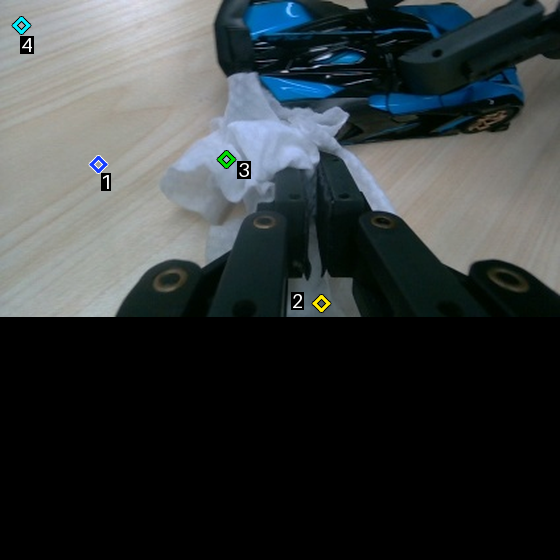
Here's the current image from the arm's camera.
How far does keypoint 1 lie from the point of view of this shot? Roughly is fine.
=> roughly 4 inches
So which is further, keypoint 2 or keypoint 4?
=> keypoint 4
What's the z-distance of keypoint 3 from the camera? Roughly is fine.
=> roughly 3 inches
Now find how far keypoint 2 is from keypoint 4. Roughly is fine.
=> roughly 7 inches
